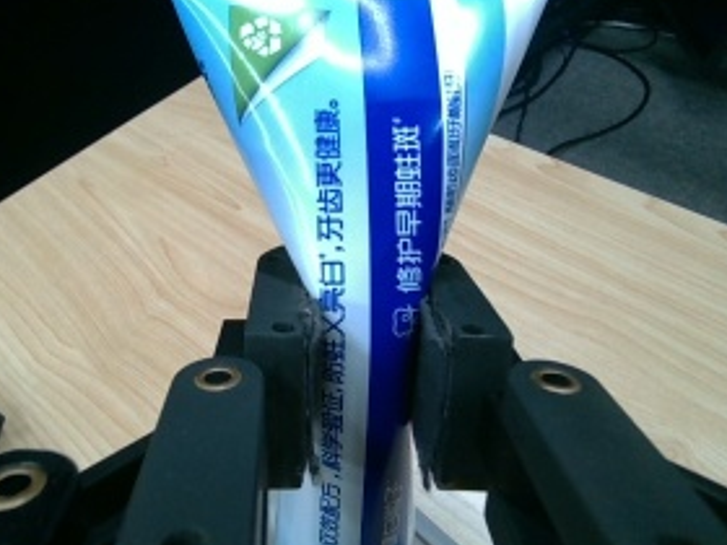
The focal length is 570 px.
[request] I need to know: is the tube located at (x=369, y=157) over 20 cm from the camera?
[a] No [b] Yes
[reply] [a] No
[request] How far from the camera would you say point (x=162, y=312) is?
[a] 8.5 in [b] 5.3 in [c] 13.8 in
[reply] [c] 13.8 in
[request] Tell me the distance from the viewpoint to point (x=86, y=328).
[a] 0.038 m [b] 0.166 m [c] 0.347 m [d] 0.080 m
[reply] [c] 0.347 m
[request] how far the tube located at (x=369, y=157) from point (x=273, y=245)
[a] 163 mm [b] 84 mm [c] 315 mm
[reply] [c] 315 mm
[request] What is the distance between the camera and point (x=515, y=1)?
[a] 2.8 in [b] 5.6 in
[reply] [a] 2.8 in
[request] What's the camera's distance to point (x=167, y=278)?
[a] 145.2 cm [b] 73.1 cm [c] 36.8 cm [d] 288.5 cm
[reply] [c] 36.8 cm
